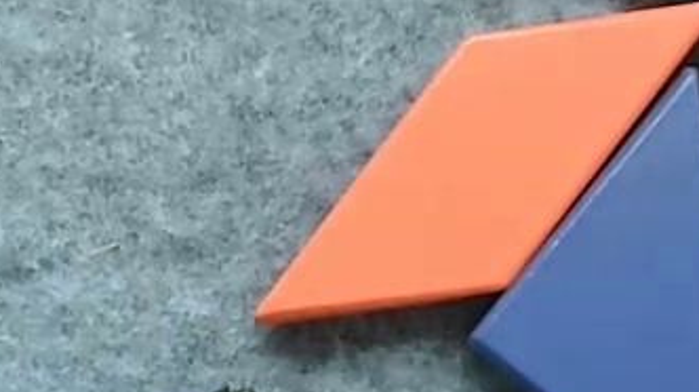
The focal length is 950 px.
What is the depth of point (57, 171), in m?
0.142
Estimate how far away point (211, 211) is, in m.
0.139
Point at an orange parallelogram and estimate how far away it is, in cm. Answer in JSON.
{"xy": [500, 173], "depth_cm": 12.6}
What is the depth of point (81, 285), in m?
0.140
